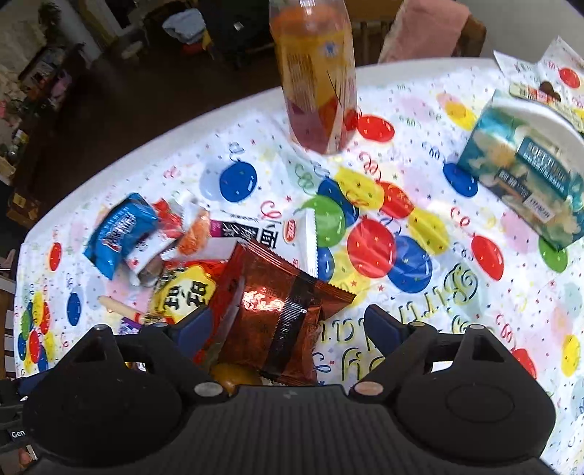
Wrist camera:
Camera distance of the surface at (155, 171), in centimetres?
Around 31.8 cm.

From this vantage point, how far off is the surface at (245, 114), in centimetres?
Around 31.3 cm.

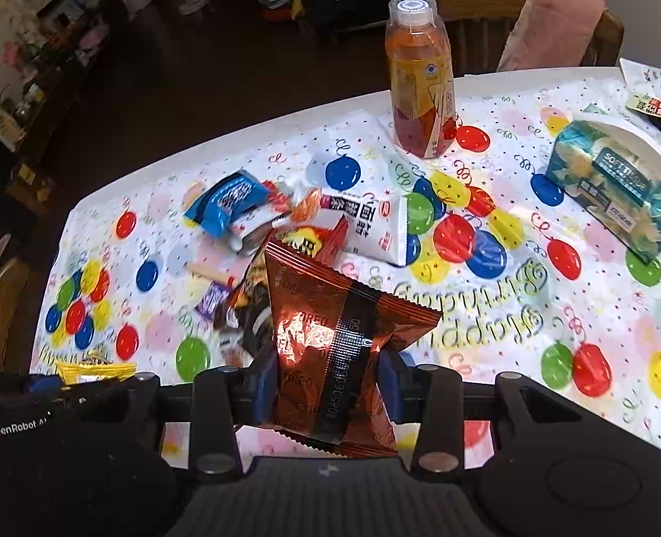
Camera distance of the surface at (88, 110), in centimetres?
Around 226.0 cm.

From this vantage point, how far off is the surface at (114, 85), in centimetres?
Around 231.2 cm.

